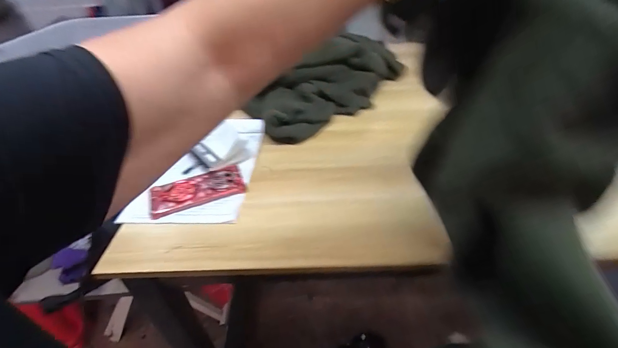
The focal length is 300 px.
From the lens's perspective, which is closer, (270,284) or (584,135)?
(584,135)

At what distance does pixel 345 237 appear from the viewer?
0.465m

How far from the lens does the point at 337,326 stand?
1041mm

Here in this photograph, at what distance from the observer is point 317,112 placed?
72.0 cm

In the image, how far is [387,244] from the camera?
1.492 feet

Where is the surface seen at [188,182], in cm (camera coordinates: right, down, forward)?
(-22.7, 1.6, 56.7)

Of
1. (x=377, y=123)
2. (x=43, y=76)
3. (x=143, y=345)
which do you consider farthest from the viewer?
(x=143, y=345)

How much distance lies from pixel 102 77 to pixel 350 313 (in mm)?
1076

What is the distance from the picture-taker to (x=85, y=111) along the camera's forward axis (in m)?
0.165

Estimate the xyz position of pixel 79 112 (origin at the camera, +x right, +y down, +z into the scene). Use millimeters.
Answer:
(-124, -33, 163)

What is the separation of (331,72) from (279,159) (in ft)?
0.917

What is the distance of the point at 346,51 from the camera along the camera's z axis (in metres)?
0.729

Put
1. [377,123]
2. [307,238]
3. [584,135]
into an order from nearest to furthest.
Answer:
[584,135] < [307,238] < [377,123]

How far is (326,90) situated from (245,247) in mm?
452

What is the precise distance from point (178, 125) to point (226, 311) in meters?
1.035

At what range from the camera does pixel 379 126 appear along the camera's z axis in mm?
719

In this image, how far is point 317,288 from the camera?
113.5 centimetres

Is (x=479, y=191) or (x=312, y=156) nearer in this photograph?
(x=479, y=191)

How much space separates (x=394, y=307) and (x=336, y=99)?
736mm

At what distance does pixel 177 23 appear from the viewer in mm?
201

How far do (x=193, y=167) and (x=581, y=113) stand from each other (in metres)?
0.588

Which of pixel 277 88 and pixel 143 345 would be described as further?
pixel 143 345

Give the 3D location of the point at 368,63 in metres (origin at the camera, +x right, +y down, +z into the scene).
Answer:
(0.151, -0.279, 0.764)
